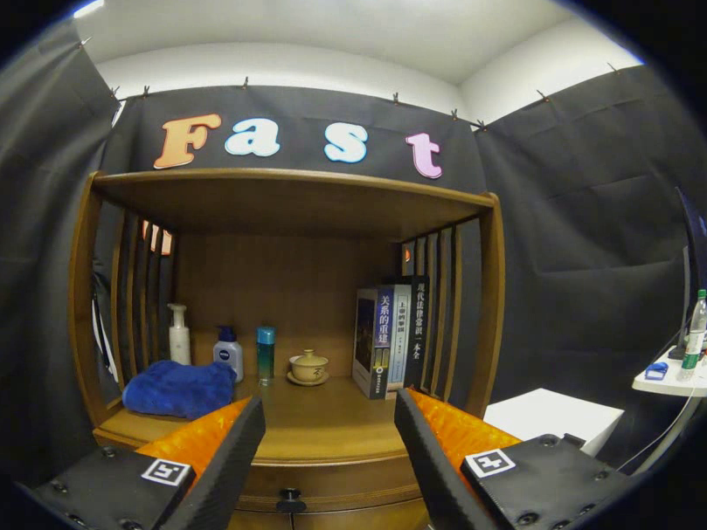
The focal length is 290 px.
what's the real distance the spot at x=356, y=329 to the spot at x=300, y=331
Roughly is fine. 0.13 m
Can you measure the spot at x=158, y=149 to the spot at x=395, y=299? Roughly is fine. 1.16 m
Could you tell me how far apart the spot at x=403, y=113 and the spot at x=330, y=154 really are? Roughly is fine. 0.54 m
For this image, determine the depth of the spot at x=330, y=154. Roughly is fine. 1.10 m
